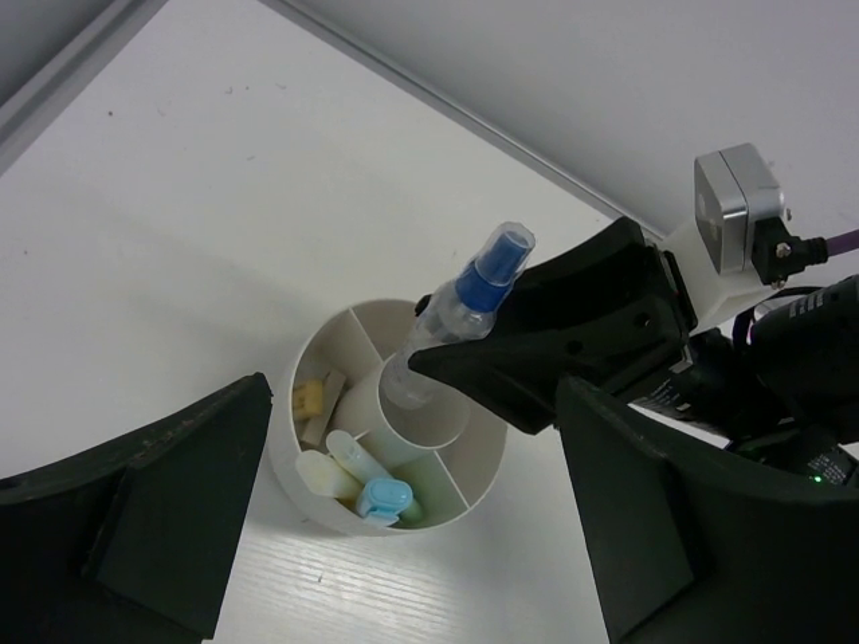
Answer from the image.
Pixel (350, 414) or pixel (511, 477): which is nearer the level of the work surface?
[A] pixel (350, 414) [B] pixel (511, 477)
[B] pixel (511, 477)
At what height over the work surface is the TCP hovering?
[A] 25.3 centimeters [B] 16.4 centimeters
[A] 25.3 centimeters
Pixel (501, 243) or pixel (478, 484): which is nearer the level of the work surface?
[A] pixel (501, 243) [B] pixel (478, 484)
[B] pixel (478, 484)
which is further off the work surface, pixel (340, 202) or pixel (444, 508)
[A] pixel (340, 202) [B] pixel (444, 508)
[B] pixel (444, 508)
